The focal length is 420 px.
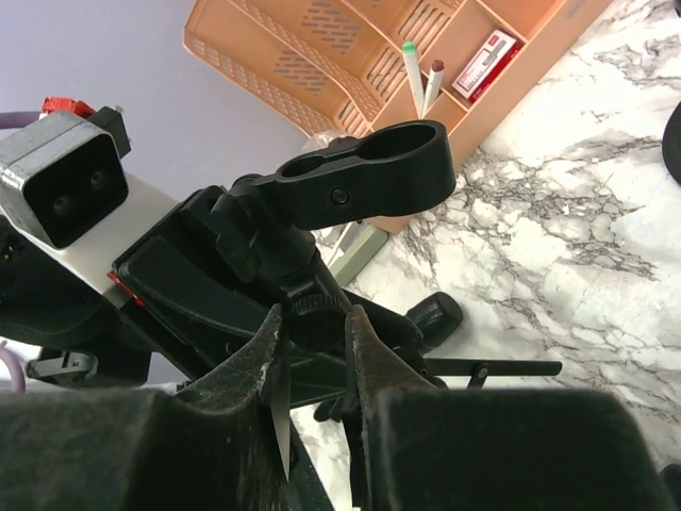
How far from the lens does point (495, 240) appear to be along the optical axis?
1.337ft

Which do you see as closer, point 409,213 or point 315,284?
point 409,213

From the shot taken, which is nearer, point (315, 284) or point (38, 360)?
point (315, 284)

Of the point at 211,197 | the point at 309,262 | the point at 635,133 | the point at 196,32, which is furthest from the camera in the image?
the point at 196,32

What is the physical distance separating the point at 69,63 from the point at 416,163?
66.0cm

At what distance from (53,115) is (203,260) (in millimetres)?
81

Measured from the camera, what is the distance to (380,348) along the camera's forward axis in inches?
3.88

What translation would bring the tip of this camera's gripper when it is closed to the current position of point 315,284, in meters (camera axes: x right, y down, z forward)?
(-0.004, -0.010, 0.000)

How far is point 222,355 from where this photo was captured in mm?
191

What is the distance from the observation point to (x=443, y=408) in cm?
3.3

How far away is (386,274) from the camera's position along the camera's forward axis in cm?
51.7

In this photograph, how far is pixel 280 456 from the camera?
0.078 m

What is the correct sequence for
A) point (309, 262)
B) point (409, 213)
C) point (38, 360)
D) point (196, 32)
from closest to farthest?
point (409, 213) → point (309, 262) → point (38, 360) → point (196, 32)

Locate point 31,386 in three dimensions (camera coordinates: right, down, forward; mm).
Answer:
(-221, 91, 291)

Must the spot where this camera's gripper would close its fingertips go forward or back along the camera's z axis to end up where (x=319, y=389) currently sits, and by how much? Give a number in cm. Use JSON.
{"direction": "forward", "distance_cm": 3.8}

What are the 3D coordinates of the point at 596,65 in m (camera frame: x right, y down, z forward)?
(0.231, -0.177, 0.377)

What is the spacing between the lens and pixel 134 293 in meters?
0.178

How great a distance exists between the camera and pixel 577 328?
0.325m

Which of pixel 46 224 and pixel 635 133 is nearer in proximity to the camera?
pixel 46 224

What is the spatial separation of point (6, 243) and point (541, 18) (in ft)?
1.654

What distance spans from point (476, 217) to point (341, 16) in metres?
0.401

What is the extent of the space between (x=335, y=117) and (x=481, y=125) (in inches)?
13.14

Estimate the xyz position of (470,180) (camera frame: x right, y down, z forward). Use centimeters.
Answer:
(13.9, -8.5, 45.4)

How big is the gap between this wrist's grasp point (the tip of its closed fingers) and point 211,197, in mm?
87

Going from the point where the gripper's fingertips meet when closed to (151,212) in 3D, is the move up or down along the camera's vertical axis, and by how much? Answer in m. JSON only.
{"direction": "up", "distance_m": 0.041}

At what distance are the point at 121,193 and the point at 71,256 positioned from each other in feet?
0.113

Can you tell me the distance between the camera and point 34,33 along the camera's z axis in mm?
550
